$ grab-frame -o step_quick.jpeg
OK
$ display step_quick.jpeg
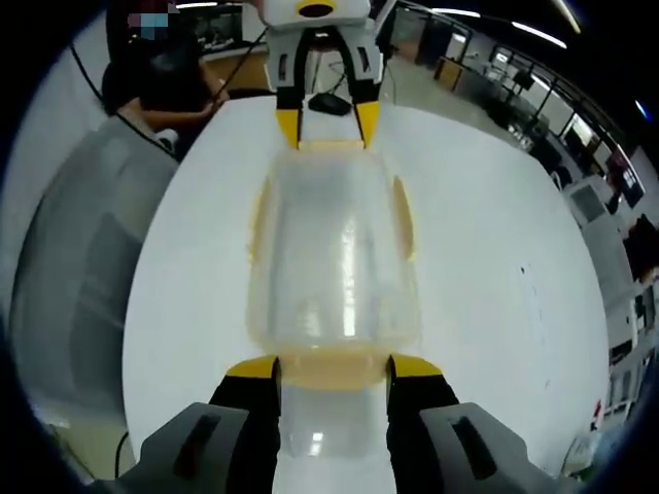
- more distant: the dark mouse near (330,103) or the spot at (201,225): The dark mouse near (330,103)
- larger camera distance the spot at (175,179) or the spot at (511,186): The spot at (511,186)
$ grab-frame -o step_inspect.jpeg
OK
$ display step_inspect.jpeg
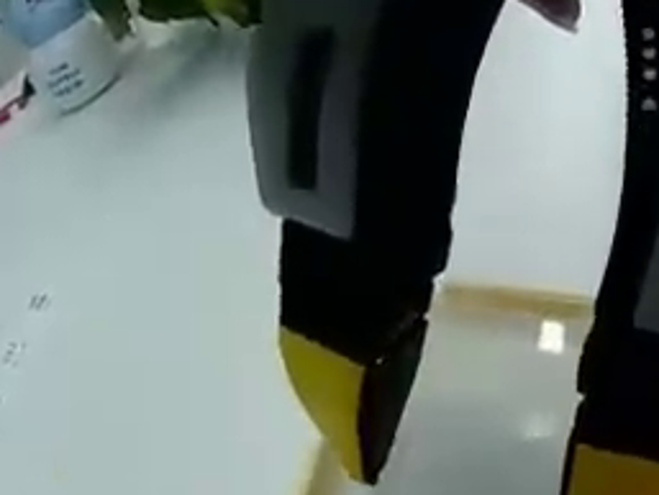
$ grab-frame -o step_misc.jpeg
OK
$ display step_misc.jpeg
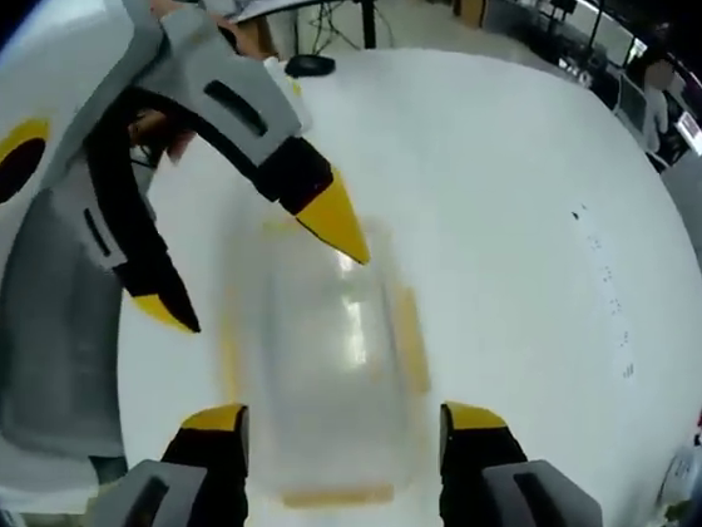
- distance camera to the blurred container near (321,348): 21 centimetres
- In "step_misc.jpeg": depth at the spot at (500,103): 35 centimetres
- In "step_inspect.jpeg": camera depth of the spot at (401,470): 22 centimetres
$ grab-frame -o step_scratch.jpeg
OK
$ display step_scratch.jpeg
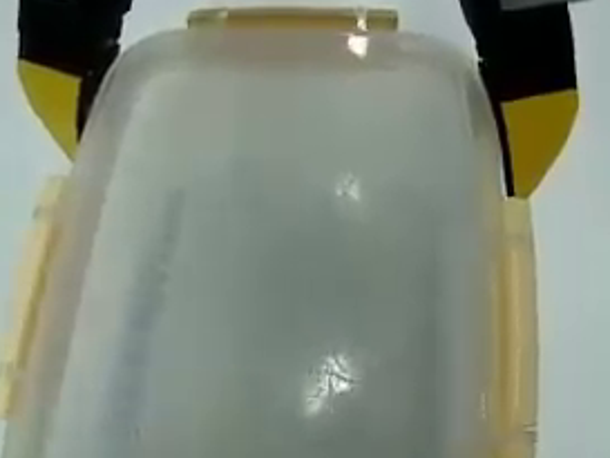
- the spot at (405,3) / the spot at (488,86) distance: 16 centimetres
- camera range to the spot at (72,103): 12 centimetres
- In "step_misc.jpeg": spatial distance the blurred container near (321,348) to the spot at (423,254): 12 centimetres
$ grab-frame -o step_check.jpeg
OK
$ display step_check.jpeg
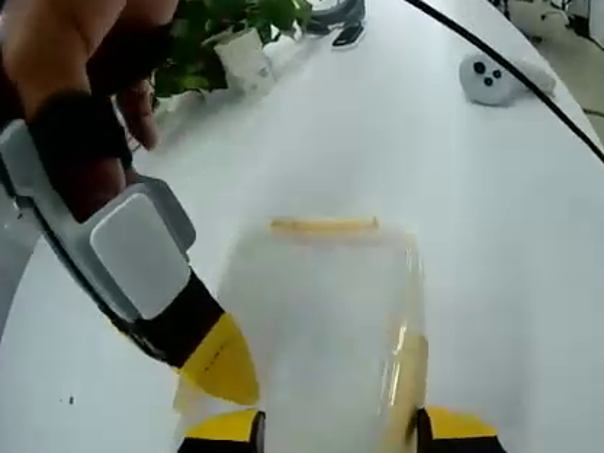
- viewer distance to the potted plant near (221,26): 42 centimetres
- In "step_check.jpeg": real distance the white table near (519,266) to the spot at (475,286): 4 centimetres
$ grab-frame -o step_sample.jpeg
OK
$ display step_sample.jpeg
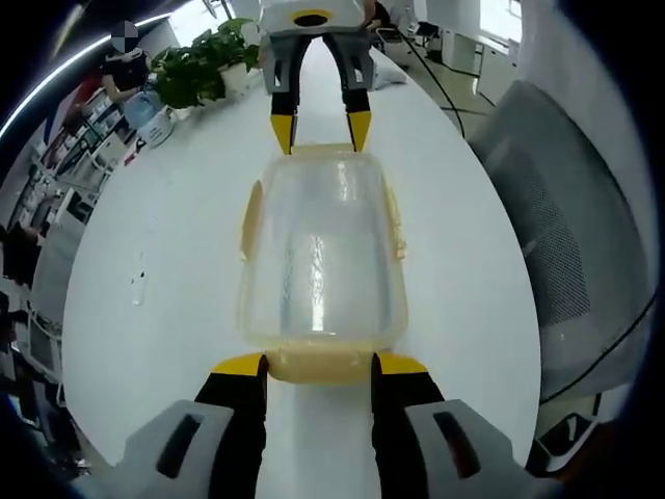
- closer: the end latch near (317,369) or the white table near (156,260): The end latch
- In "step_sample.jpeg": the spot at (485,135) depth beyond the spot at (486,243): 5 centimetres
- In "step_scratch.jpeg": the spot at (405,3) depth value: 23 centimetres
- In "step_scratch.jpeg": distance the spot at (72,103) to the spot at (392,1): 18 centimetres
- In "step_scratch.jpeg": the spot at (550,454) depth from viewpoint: 14 centimetres
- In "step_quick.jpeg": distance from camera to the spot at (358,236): 21 centimetres
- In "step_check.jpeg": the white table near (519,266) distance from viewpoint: 18 centimetres
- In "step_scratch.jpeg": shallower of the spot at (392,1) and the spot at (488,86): The spot at (488,86)
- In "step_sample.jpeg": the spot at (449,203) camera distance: 26 centimetres
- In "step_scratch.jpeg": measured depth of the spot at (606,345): 15 centimetres
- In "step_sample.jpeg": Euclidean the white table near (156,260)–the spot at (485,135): 61 centimetres
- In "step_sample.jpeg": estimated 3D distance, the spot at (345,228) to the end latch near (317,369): 13 centimetres
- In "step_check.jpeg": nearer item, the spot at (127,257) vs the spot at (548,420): The spot at (127,257)
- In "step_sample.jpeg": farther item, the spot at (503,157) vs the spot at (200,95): The spot at (200,95)
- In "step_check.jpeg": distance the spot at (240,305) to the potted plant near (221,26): 44 centimetres
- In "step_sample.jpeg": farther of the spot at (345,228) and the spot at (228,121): The spot at (228,121)
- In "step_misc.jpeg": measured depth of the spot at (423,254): 24 centimetres
